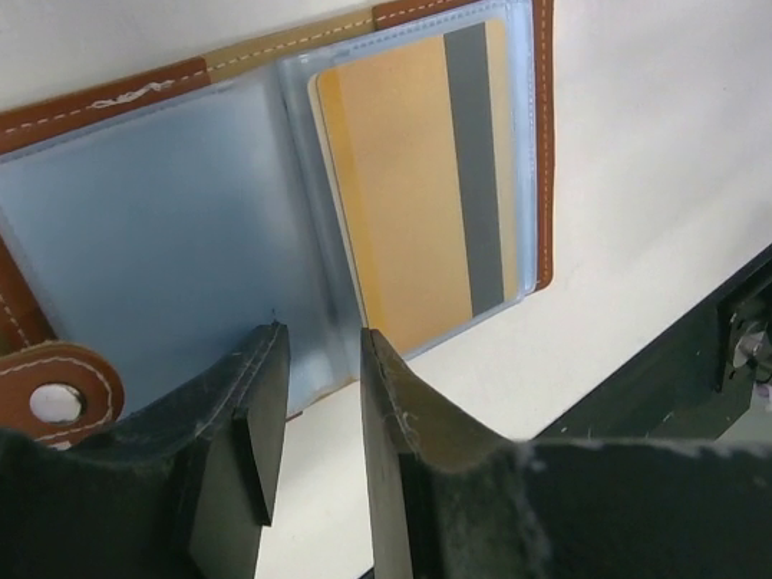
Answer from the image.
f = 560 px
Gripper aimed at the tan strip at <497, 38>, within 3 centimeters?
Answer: nope
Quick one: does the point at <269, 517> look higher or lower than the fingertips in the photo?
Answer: lower
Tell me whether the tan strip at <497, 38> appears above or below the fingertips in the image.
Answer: above
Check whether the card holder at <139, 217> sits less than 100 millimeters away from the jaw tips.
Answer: yep
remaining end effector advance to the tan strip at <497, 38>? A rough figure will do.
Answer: 6 centimeters
